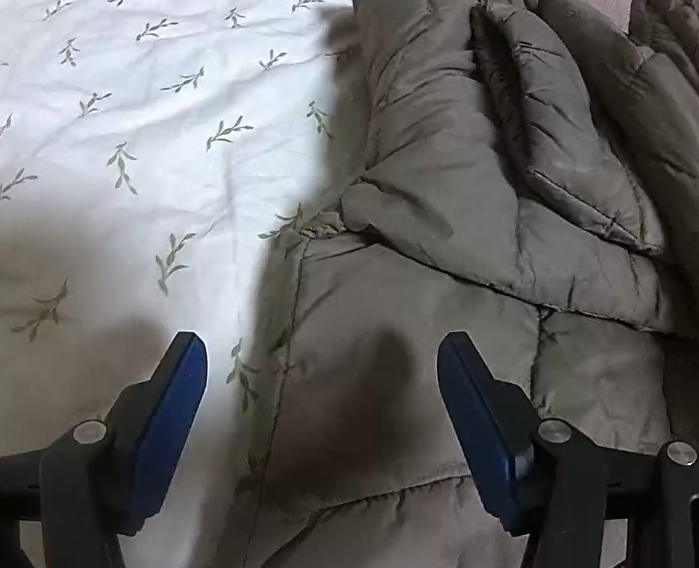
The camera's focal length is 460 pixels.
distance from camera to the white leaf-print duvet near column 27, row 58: 17.7cm
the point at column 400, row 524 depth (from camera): 12.0cm
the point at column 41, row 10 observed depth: 19.3cm
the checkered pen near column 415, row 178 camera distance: Checkered pen not found
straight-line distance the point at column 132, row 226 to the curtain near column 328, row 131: Not in the image
